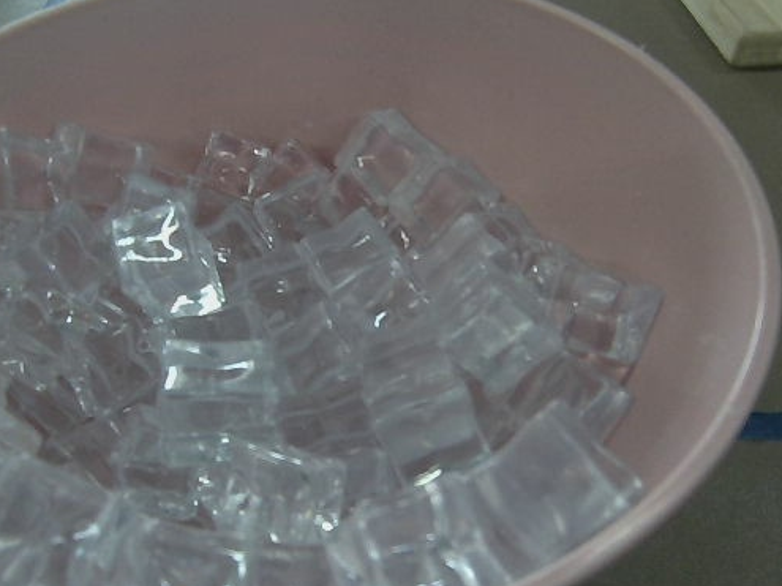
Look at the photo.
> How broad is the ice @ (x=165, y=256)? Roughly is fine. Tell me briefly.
Around 1 in across.
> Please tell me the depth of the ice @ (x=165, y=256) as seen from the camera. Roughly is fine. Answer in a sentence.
The ice @ (x=165, y=256) sits about 7 in away.
